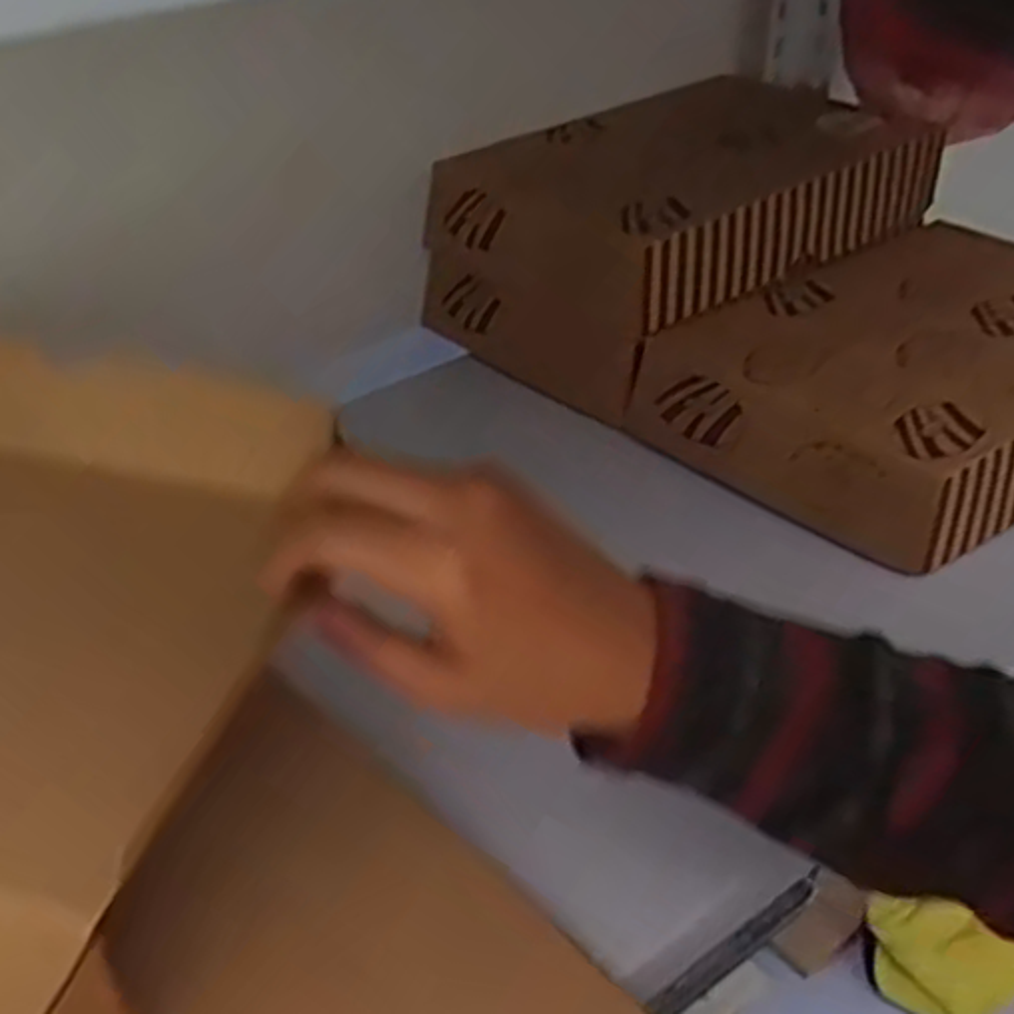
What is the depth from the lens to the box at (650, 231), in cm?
73.5
